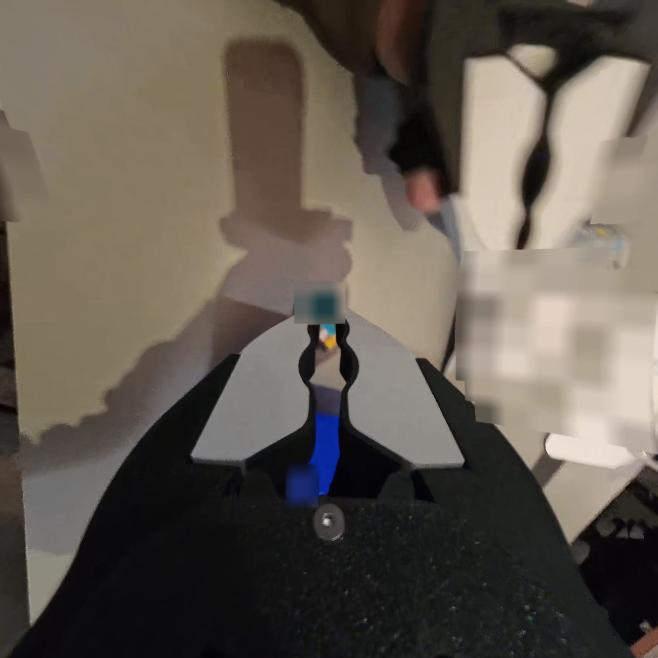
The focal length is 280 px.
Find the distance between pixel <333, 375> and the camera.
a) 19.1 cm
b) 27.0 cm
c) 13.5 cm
b
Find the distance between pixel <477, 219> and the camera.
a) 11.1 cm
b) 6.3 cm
a
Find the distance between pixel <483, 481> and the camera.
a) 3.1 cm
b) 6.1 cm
b
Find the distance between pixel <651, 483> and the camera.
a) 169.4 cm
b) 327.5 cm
a
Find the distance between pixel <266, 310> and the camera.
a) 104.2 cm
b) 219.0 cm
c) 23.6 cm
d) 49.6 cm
c
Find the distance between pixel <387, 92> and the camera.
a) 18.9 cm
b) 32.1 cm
a
